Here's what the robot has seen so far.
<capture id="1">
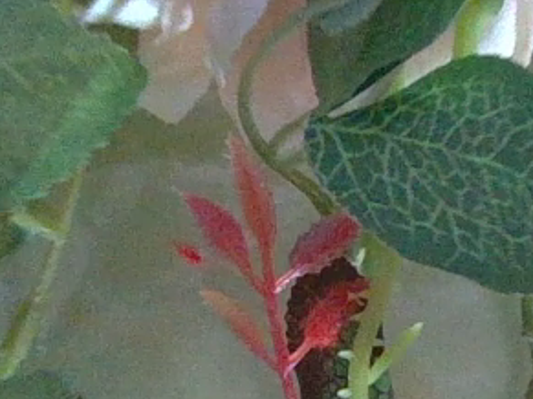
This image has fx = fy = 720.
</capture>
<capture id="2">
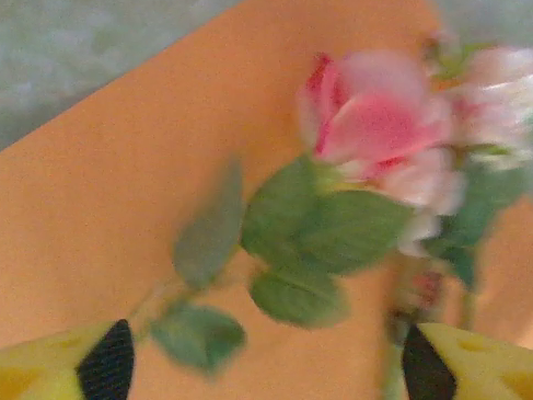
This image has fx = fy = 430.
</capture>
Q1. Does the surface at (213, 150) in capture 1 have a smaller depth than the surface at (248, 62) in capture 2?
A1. Yes

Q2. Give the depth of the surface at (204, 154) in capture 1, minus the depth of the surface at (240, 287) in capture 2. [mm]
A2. -113

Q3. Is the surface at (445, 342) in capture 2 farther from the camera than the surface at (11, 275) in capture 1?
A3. No

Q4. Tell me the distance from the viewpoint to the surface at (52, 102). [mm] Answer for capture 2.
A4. 198

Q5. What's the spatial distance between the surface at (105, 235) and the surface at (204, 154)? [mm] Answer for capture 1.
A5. 22

